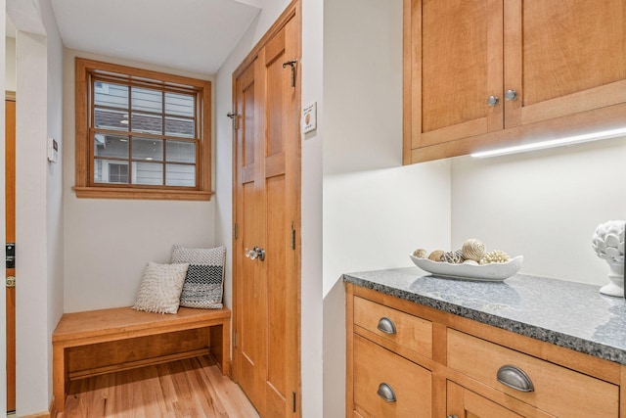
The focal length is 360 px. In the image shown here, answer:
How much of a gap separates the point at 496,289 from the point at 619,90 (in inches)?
25.3

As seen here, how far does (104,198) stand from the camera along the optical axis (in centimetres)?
281

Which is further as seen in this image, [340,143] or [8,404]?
[8,404]

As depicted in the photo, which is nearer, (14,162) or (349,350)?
(349,350)

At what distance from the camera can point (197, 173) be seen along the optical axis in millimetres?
3203

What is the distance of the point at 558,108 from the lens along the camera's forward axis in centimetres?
105

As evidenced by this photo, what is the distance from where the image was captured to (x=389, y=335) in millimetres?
1204

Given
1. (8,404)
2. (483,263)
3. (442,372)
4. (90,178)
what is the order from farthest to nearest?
(90,178) → (8,404) → (483,263) → (442,372)

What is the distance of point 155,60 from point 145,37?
0.38 meters

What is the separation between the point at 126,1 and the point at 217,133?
1.20 m

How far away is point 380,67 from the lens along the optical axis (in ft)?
5.03

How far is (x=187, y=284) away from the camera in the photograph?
2799 millimetres

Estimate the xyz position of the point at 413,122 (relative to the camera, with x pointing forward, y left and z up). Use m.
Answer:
(1.54, -0.43, 0.37)

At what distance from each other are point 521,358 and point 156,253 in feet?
9.22

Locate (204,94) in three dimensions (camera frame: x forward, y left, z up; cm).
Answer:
(316, 95, 100)

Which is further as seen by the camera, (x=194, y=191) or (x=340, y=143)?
(x=194, y=191)

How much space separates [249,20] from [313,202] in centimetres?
145

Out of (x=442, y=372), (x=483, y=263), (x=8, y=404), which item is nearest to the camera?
(x=442, y=372)

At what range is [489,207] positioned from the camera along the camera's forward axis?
1570mm

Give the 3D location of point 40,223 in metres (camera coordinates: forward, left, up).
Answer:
(2.01, 1.52, -0.08)

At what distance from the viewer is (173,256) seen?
2.97 m

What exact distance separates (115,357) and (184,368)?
0.52 m

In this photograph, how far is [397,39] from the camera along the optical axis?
1570 mm
